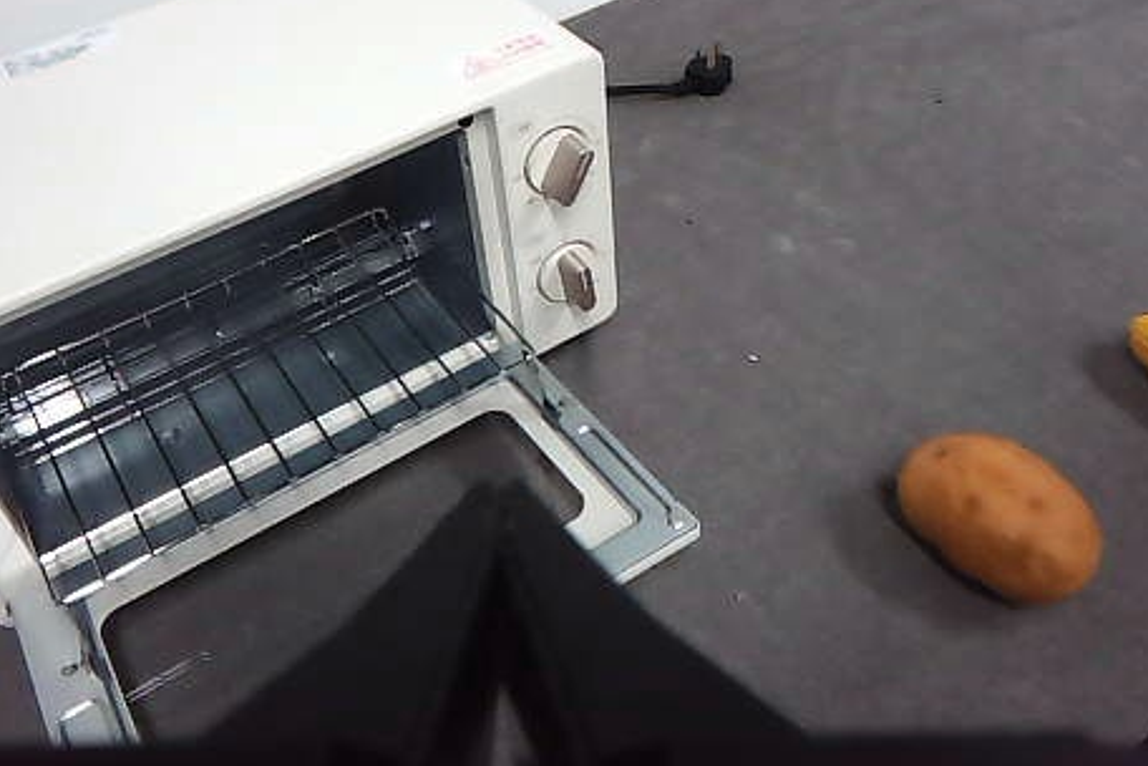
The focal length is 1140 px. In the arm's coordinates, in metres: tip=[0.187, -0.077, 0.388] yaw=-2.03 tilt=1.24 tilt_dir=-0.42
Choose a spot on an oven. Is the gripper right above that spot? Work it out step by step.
Oven: at (180, 222)
Where the gripper would land: below the image
Offset right in the image ~ -0.156 m
Offset up in the image ~ 0.308 m
Image right, in the arm's axes = (cos(yaw), sin(yaw)) = (cos(-2.03), sin(-2.03)) = (-0.443, -0.896)
Image up, in the arm's axes = (-sin(yaw), cos(yaw)) = (0.896, -0.443)
Move = offset right * image right + offset up * image up = -0.156 * (-0.443, -0.896) + 0.308 * (0.896, -0.443) = (0.345, 0.003) m
Goal = tip + move = (0.187, -0.077) + (0.345, 0.003) = (0.532, -0.074) m
Length of the move = sqrt(0.345**2 + 0.003**2) = 0.345 m
Lined up (within 0.02 m)? 0.345 >= 0.02, so no
